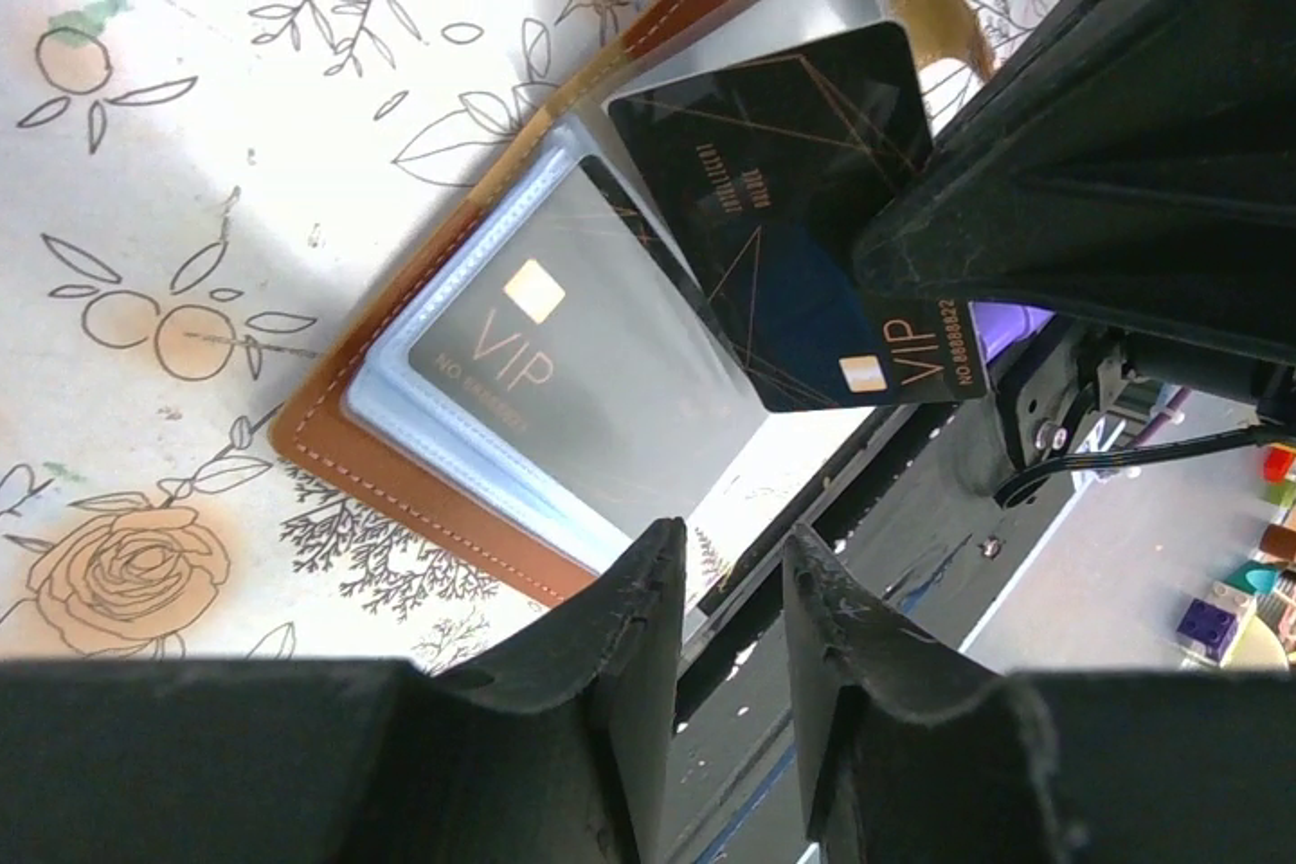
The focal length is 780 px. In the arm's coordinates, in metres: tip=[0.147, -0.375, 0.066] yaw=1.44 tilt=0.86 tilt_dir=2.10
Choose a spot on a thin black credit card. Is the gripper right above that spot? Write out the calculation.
Thin black credit card: pixel (778, 144)
Spot straight below the gripper: (590, 459)
Gap right in the image ≈ 0.016 m
Gap up in the image ≈ 0.071 m
Image right, in the arm's axes = (cos(yaw), sin(yaw)) = (cos(1.44), sin(1.44)) = (0.130, 0.991)
Image up, in the arm's axes = (-sin(yaw), cos(yaw)) = (-0.991, 0.130)
Move = gap right × image right + gap up × image up = 0.016 × (0.130, 0.991) + 0.071 × (-0.991, 0.130) = (-0.068, 0.025) m
Goal = tip + move = (0.147, -0.375) + (-0.068, 0.025) = (0.079, -0.350) m
Length of the move = √((-0.068)² + 0.025²) = 0.072 m
Lined up (within 0.02 m)? 0.072 ≥ 0.02, so no
